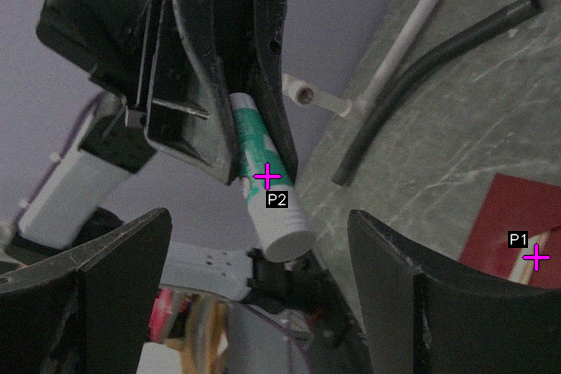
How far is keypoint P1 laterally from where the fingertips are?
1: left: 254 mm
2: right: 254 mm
2
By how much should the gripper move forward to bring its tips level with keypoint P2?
6 mm
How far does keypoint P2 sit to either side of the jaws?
right: 3 mm
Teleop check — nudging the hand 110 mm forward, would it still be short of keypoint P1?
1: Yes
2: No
2
